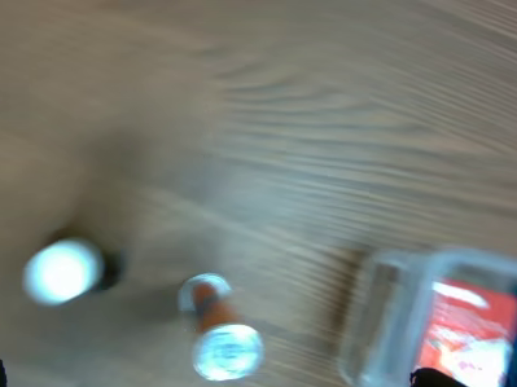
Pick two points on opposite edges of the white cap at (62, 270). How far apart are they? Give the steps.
True size ≈ 2.8 cm
Edge pixels: (50, 246), (75, 296)
Apparent size = √((75 − 50)² + (296 − 246)²) = 56 px
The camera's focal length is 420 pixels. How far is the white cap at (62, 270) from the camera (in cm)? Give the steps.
Distance = focal length × true size ÷ apparent size = 420 × 2.8 ÷ 56 = 21.0 cm
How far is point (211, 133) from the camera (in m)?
0.326
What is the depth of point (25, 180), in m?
0.316
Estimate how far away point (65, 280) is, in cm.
21.3
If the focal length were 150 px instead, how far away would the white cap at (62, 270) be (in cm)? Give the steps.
Distance = focal length × true size ÷ apparent size = 150 × 2.8 ÷ 56 = 7.5 cm
